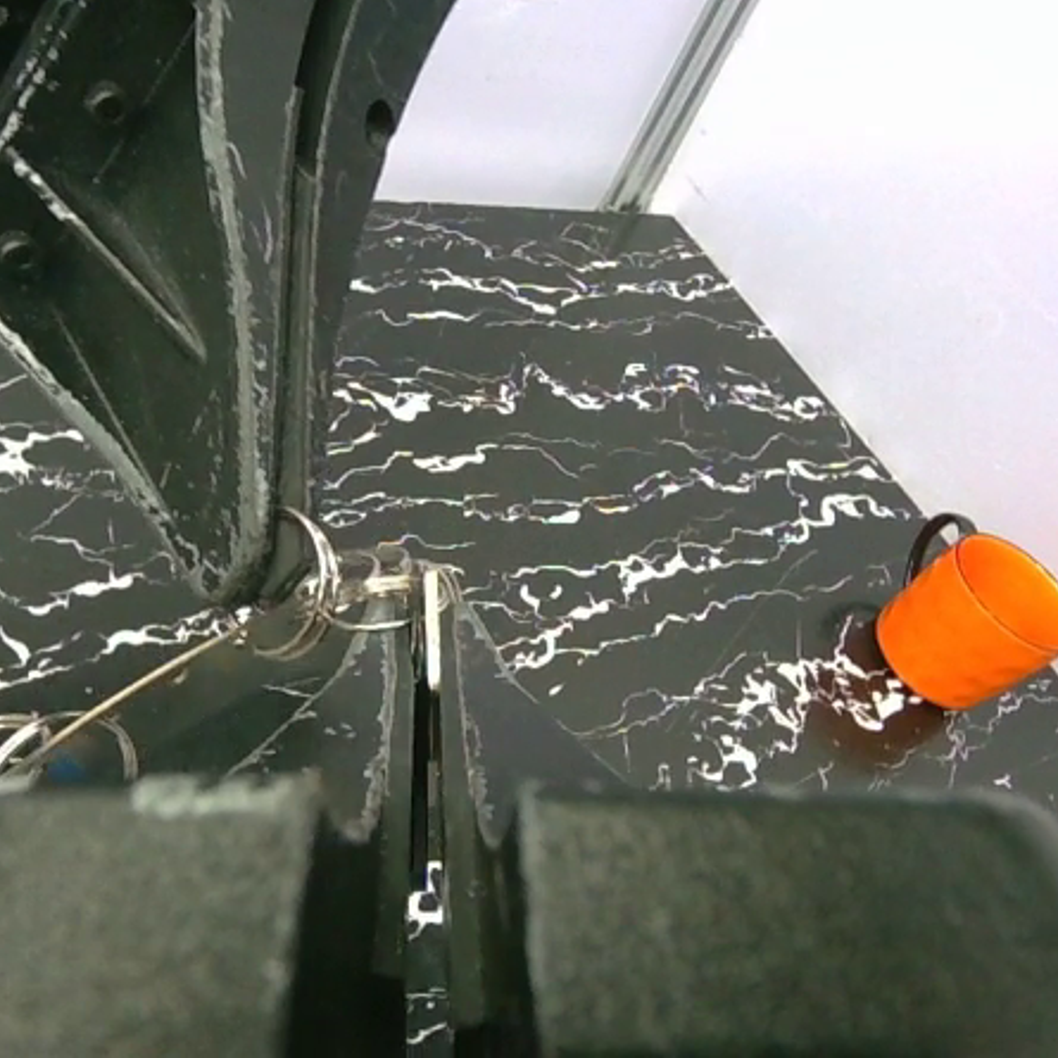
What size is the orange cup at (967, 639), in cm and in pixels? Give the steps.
True span ~ 11.4 cm
Endpoints: (932, 702), (1019, 549)
Span in pixels = sqrt((1019 - 932)**2 + (702 - 549)**2) = 176 px
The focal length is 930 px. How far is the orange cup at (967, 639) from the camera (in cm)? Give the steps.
Distance from the camera = focal length * true span / span in pixels = 930 * 11.4 / 176 = 60.2 cm
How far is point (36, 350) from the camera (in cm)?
15.1
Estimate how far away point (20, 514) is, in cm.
47.7
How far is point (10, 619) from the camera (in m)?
0.44
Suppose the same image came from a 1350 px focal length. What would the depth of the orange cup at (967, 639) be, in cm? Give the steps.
Distance from the camera = focal length * true span / span in pixels = 1350 * 11.4 / 176 = 87.4 cm
